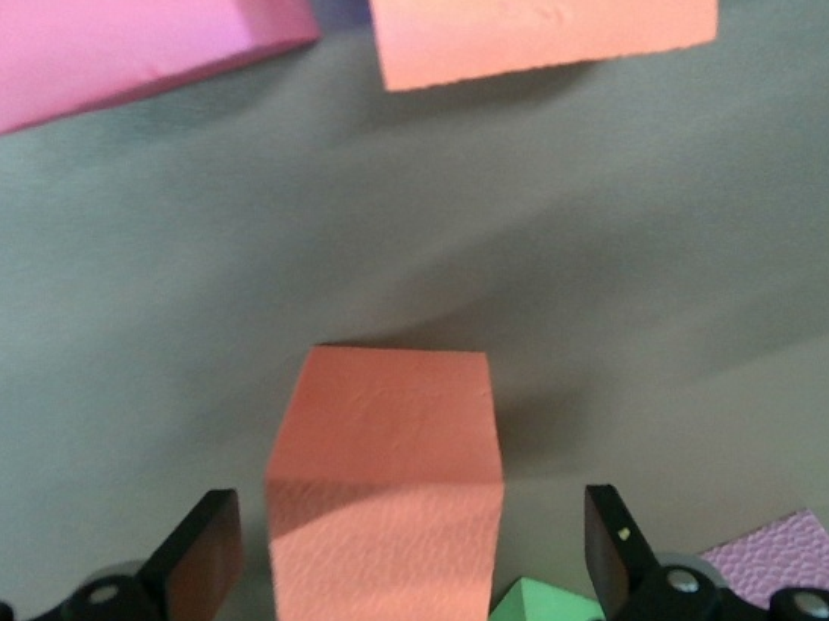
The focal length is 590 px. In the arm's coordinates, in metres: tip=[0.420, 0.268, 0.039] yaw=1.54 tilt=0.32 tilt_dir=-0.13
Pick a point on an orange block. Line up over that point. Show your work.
Orange block: pixel (385, 467)
Where the gripper would land: (413, 494)
Error right in the picture ≈ -0.007 m
Error up in the picture ≈ 0.018 m
Picture right, in the arm's axes = (cos(yaw), sin(yaw)) = (cos(1.54), sin(1.54)) = (0.031, 1.000)
Picture up, in the arm's axes = (-sin(yaw), cos(yaw)) = (-1.000, 0.031)
Move = error right * picture right + error up * picture up = -0.007 * (0.031, 1.000) + 0.018 * (-1.000, 0.031) = (-0.018, -0.006) m
Goal = tip + move = (0.420, 0.268) + (-0.018, -0.006) = (0.402, 0.262) m
Distance to move = sqrt((-0.018)^2 + (-0.006)^2) = 0.019 m
Lined up already (within 0.02 m)? 0.019 < 0.02, so yes
